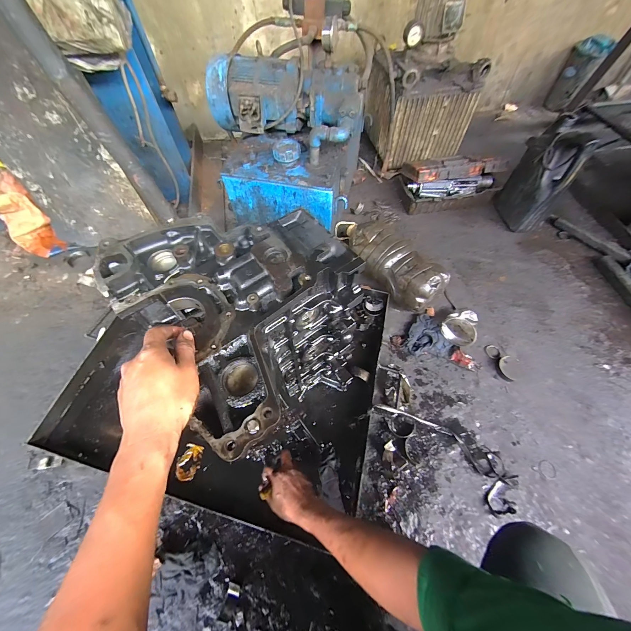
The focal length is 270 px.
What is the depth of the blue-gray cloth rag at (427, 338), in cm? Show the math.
Endpoints: (404, 348), (458, 348)
Real size ≈ 16.9 cm
Size in the image = 458 − 404 = 54 px
Distance from the camera = focal length × real size / size in the image = 270 × 16.9 / 54 = 84.5 cm
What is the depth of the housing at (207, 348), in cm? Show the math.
Endpoints: (160, 285), (261, 441)
Real size ≈ 24.0 cm
Size in the image = √((261 − 160)² + (441 − 285)²) = 186 px
Distance from the camera = focal length × real size / size in the image = 270 × 24.0 / 186 = 34.8 cm
